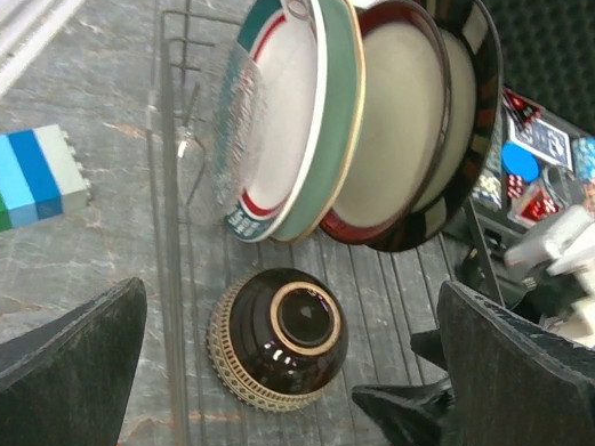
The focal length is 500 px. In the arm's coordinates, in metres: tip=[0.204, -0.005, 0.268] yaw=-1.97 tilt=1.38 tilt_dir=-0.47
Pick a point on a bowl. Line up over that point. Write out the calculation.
Bowl: pixel (278, 332)
Where the gripper would land: (172, 414)
Gap right in the picture ≈ 0.054 m
Gap up in the picture ≈ 0.044 m
Picture right, in the arm's axes = (cos(yaw), sin(yaw)) = (cos(-1.97), sin(-1.97)) = (-0.389, -0.921)
Picture up, in the arm's axes = (-sin(yaw), cos(yaw)) = (0.921, -0.389)
Move = gap right × picture right + gap up × picture up = 0.054 × (-0.389, -0.921) + 0.044 × (0.921, -0.389) = (0.020, -0.067) m
Target = tip + move = (0.204, -0.005) + (0.020, -0.067) = (0.224, -0.072) m
Length of the move = √(0.020² + (-0.067)²) = 0.070 m
Already lined up (within 0.02 m)? 0.070 ≥ 0.02, so no
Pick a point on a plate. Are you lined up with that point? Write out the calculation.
Plate: pixel (345, 55)
Where the gripper would land: (172, 414)
Gap right in the picture ≈ 0.059 m
Gap up in the picture ≈ 0.192 m
Picture right, in the arm's axes = (cos(yaw), sin(yaw)) = (cos(-1.97), sin(-1.97)) = (-0.389, -0.921)
Picture up, in the arm's axes = (-sin(yaw), cos(yaw)) = (0.921, -0.389)
Move = gap right × picture right + gap up × picture up = 0.059 × (-0.389, -0.921) + 0.192 × (0.921, -0.389) = (0.154, -0.129) m
Target = tip + move = (0.204, -0.005) + (0.154, -0.129) = (0.358, -0.134) m
Length of the move = √(0.154² + (-0.129)²) = 0.201 m
Lined up (within 0.02 m)? 0.201 ≥ 0.02, so no
